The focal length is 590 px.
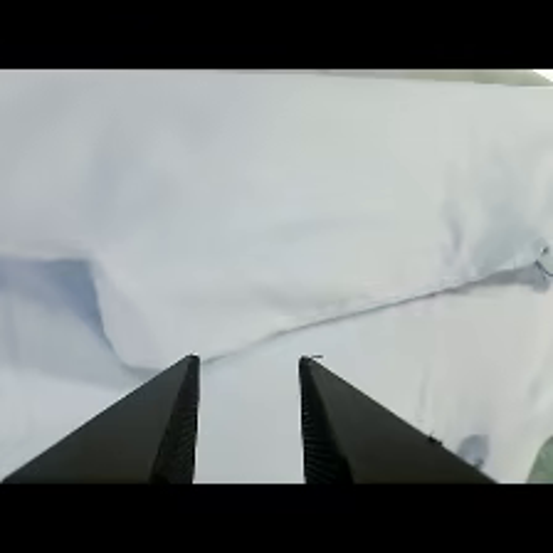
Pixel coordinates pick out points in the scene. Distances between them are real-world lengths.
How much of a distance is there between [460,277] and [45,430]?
329mm

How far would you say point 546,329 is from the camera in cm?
58.3

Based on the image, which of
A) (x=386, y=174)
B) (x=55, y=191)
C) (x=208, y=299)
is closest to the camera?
(x=55, y=191)

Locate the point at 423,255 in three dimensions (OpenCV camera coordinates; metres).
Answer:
(0.118, -0.022, 0.423)

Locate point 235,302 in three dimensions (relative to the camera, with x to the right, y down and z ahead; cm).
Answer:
(-1.2, 0.9, 31.8)

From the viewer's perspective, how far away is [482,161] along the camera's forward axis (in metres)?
0.450

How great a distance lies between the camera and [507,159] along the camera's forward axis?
1.548 ft

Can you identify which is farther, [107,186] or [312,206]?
[312,206]

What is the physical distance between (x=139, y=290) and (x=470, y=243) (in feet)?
0.946

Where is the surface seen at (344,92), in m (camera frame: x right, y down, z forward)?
(0.050, -0.112, 0.341)

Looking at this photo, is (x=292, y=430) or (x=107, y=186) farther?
(x=292, y=430)

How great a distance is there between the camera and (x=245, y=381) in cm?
33.4

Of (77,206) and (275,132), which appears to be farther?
(275,132)

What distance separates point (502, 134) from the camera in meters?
0.460

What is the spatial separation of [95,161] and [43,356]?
8.6cm

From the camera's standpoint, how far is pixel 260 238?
32.0 centimetres

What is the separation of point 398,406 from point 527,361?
200mm

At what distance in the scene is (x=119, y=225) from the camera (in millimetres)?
265

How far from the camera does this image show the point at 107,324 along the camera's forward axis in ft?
0.887

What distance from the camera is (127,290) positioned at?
274 millimetres

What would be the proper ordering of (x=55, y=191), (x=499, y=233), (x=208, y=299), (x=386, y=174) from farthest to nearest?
(x=499, y=233) → (x=386, y=174) → (x=208, y=299) → (x=55, y=191)

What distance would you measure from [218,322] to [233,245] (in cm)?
4.1

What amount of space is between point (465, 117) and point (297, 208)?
0.172 m
